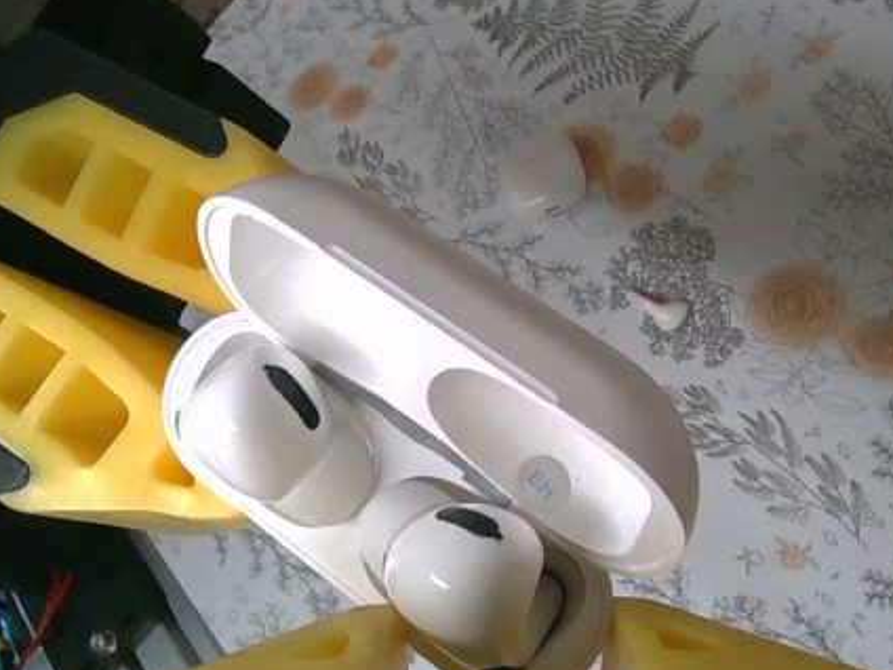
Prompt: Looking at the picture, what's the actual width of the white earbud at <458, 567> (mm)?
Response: Around 15 mm across.

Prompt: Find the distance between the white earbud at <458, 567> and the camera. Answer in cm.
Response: The white earbud at <458, 567> sits about 8.0 cm away.

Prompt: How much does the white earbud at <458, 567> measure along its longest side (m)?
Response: around 0.023 m

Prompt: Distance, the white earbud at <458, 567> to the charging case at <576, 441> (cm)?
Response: Around 1.7 cm.

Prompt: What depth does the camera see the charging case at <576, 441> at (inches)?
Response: That's 3.0 in.

